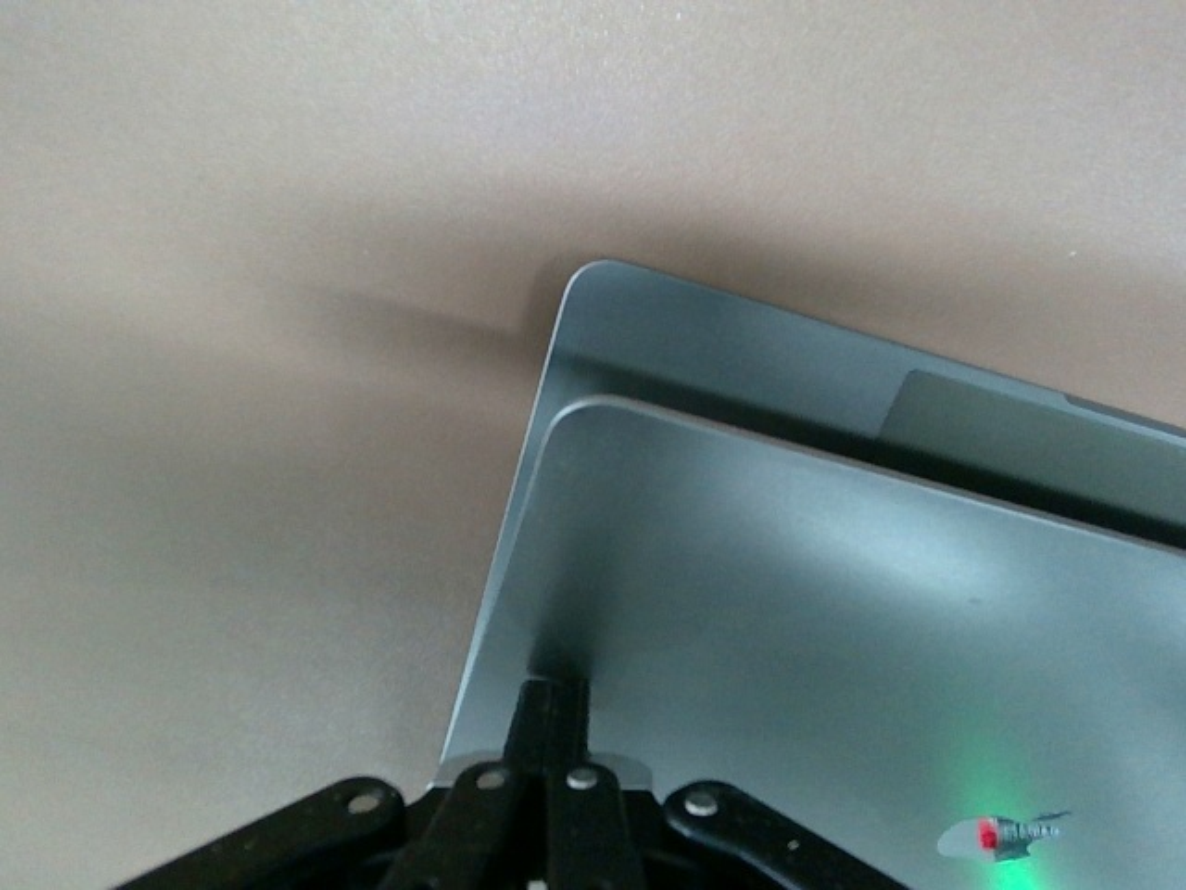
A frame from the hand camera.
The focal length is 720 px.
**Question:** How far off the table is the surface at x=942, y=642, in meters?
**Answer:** about 0.037 m

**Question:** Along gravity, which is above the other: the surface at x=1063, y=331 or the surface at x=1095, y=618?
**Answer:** the surface at x=1095, y=618

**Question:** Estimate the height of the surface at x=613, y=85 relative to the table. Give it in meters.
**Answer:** about 0.000 m

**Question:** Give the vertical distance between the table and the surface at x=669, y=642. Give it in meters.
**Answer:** about 0.036 m

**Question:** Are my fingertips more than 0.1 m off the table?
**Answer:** no

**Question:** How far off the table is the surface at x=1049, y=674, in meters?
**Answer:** about 0.037 m

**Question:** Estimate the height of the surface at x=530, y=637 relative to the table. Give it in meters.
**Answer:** about 0.035 m

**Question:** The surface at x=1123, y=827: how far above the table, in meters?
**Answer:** about 0.038 m

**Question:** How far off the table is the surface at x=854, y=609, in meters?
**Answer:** about 0.037 m

